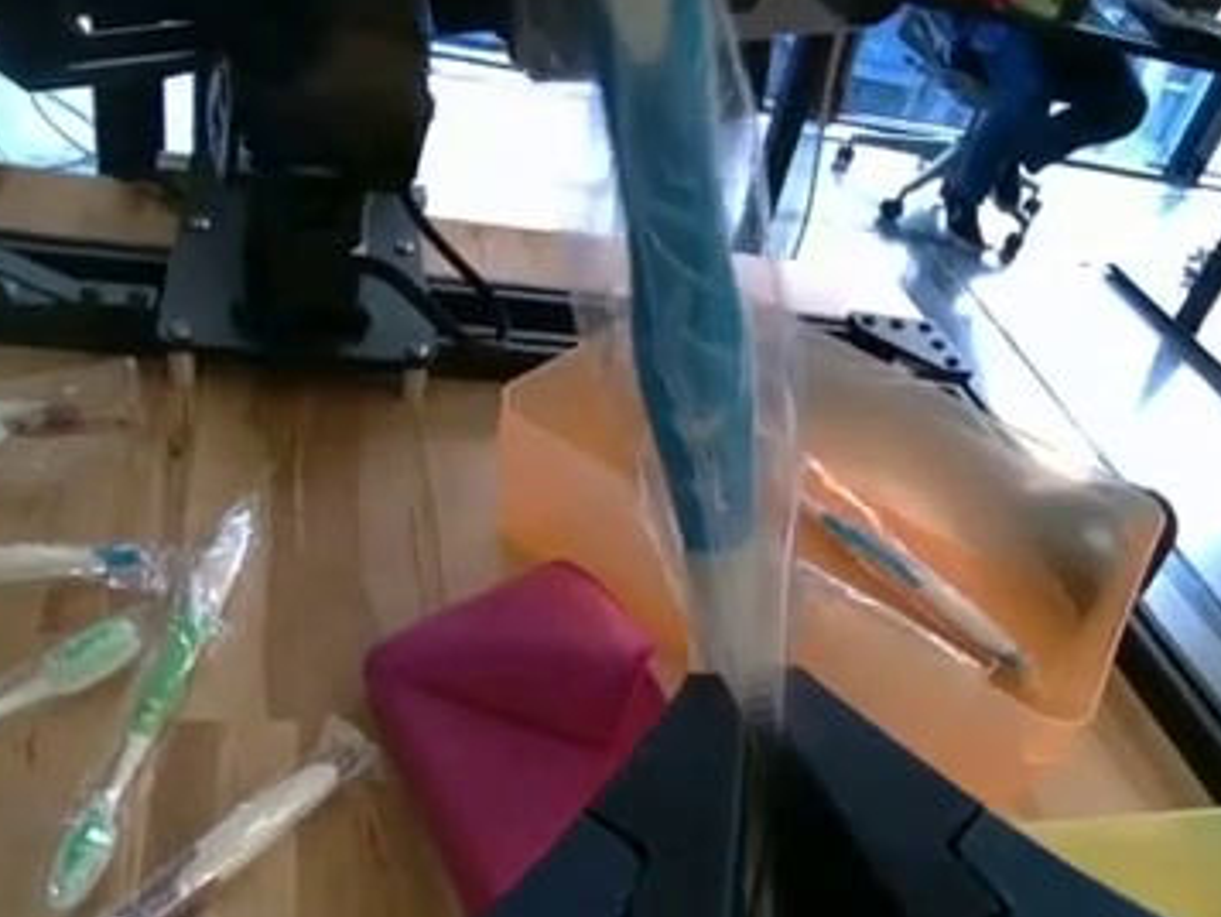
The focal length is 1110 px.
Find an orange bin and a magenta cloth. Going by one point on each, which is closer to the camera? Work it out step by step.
Orange bin: pixel (1024, 525), depth ≈ 54.6 cm
Magenta cloth: pixel (514, 692), depth ≈ 38.5 cm
Comparison: 38.5 < 54.6
Answer: magenta cloth
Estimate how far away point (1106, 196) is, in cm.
386.2
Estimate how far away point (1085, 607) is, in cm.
51.1
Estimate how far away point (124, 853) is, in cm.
32.5
